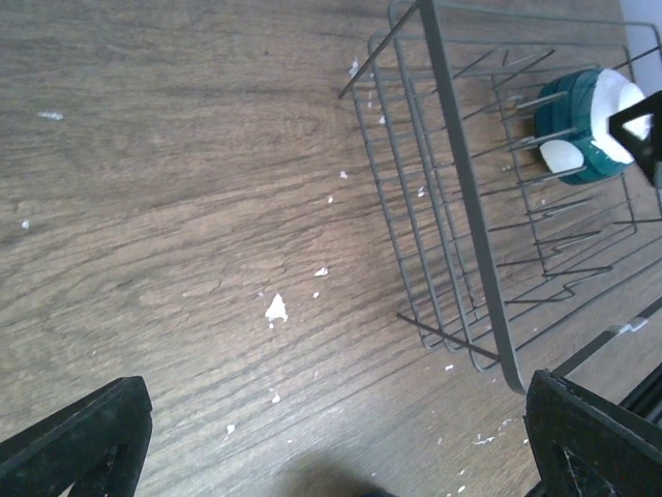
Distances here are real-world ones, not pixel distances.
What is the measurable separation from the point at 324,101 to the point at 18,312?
229 millimetres

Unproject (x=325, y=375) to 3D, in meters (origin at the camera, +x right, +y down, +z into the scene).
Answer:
(-0.007, 0.087, 0.285)

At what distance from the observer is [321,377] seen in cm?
28.3

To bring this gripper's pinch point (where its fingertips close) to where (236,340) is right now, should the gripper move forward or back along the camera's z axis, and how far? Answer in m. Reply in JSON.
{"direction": "forward", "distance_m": 0.160}

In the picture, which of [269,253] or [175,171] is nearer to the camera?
[175,171]

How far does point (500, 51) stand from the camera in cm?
41.6

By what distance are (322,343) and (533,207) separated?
281 mm

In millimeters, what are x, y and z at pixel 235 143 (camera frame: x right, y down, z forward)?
(-65, -71, 263)

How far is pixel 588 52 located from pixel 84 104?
567mm

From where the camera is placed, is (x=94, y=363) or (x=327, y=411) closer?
(x=94, y=363)

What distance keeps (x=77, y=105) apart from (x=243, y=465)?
0.231 metres

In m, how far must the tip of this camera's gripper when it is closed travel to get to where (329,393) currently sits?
0.202

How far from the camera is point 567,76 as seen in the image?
393 millimetres

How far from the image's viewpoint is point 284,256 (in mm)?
276

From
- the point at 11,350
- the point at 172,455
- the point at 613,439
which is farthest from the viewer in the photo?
the point at 172,455

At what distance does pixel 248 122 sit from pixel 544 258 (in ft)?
0.997

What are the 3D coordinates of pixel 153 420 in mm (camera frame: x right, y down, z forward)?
(-103, 95, 227)

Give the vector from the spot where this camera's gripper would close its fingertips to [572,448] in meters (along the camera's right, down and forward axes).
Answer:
(0.045, 0.003, -0.018)

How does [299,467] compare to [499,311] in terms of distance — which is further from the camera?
[299,467]

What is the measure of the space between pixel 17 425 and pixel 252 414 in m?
0.121

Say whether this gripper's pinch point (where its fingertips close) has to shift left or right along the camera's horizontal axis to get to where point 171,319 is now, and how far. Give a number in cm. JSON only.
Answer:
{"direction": "left", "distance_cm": 9.6}

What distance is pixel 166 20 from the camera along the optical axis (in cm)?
24.6

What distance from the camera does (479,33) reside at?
401 millimetres

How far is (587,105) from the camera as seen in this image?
14.38 inches

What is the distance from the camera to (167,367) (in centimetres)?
23.3

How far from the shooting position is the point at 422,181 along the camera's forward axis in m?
0.347

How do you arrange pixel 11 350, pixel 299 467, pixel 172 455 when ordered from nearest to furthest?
1. pixel 11 350
2. pixel 172 455
3. pixel 299 467
